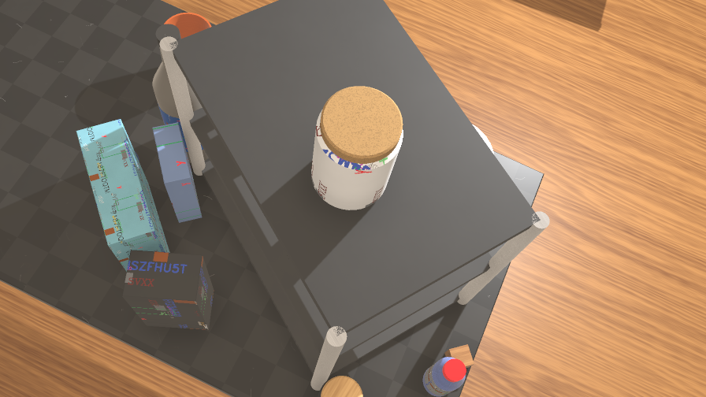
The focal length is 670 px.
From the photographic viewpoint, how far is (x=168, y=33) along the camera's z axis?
0.860m

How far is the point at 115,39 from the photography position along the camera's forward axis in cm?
119.8

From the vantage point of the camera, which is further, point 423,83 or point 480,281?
point 480,281

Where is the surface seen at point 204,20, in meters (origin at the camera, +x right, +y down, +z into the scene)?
(-0.243, -0.291, 1.100)

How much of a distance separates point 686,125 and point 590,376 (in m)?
0.877

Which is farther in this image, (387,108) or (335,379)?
(335,379)

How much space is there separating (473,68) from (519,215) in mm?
1416

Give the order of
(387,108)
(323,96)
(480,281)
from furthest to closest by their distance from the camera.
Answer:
(480,281), (323,96), (387,108)

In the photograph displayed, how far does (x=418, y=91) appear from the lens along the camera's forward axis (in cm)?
80.7

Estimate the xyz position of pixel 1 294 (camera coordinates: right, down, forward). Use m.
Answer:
(-0.876, 0.241, 1.681)

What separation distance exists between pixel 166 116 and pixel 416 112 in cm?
40.0

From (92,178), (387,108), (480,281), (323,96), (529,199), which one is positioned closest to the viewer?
(387,108)

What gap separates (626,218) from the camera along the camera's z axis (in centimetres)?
194.5

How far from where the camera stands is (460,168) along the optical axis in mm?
773

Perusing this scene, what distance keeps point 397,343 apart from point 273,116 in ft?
1.454

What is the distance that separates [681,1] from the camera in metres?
2.290

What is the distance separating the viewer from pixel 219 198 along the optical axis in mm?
1083

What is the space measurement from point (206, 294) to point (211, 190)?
0.692ft

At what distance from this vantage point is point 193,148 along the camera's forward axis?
102.3 centimetres

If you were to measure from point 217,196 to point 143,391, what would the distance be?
0.773 meters

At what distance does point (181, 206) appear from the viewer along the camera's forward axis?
1024 millimetres

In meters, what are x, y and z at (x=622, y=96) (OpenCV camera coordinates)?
(0.843, -0.320, 2.112)
